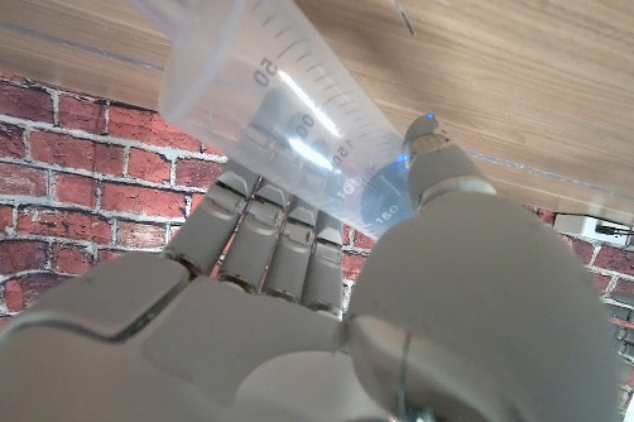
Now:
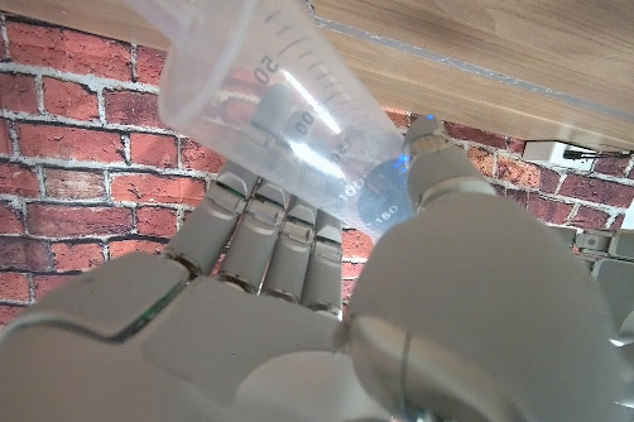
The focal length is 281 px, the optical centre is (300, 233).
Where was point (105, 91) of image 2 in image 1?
[177, 160]
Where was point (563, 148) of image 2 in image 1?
[595, 223]
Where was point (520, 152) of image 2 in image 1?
[551, 223]
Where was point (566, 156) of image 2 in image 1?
[598, 230]
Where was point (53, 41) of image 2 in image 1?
[143, 121]
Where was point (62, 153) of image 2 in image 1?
[135, 209]
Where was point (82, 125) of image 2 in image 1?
[155, 186]
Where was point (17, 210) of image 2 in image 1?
[89, 254]
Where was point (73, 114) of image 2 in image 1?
[150, 177]
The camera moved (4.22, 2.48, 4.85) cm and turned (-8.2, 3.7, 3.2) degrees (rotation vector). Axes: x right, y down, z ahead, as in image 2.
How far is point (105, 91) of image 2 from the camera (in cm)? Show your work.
In image 1: (177, 160)
Lens distortion: small, but non-square pixels can throw off triangulation
Estimated depth ≈ 50.3 cm
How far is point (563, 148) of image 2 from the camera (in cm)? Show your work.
In image 1: (595, 223)
Lens distortion: small, but non-square pixels can throw off triangulation
Estimated depth ≈ 67.1 cm
